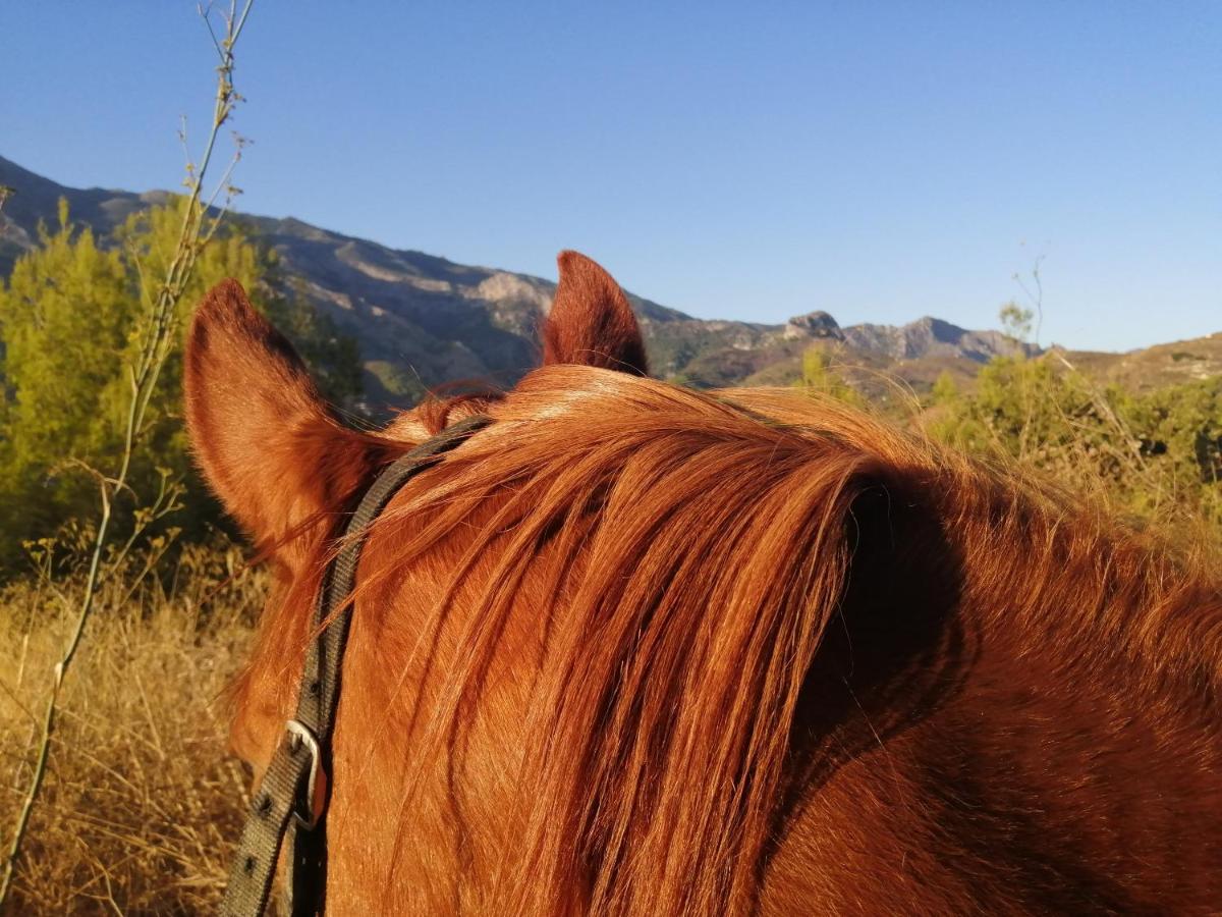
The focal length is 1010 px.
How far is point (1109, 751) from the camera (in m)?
0.295
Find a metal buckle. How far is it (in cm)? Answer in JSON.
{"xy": [314, 770], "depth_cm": 34.5}
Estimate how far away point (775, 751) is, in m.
0.284
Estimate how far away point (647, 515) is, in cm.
31.2
